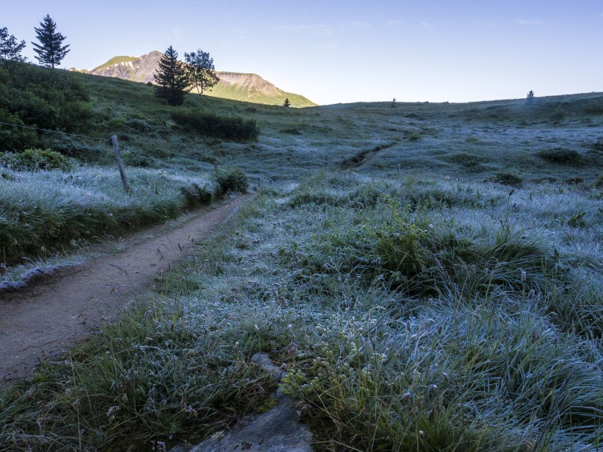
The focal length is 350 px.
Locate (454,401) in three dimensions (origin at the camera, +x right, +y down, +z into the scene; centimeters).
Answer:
(78, 90, 181)

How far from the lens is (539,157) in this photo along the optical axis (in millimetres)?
27164

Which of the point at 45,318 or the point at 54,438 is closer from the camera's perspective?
the point at 54,438

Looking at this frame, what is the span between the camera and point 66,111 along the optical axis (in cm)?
1892

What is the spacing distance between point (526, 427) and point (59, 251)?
7448 mm

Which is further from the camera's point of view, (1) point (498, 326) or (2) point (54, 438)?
(1) point (498, 326)

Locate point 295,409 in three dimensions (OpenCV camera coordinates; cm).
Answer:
(-3, 103, 195)

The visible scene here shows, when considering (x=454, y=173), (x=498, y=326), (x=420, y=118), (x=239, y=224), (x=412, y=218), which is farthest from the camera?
(x=420, y=118)

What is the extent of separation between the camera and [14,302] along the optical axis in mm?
4338

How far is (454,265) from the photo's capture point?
360 cm

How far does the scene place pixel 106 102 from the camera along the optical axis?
33.8 meters

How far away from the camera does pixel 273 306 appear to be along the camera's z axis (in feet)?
10.2

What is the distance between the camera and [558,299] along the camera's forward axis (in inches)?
124

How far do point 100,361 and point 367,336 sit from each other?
193 centimetres

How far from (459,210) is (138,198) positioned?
27.4 feet

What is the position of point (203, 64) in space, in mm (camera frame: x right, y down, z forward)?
(-21012, -34761, 74604)

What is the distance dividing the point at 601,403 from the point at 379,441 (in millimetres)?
1233

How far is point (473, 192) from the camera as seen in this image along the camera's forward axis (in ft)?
32.2

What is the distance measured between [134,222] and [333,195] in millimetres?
5380

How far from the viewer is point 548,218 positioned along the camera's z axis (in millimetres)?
6541

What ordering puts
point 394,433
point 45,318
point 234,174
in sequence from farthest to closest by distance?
point 234,174
point 45,318
point 394,433

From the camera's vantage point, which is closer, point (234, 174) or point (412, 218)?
point (412, 218)

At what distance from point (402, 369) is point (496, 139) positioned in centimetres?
4148
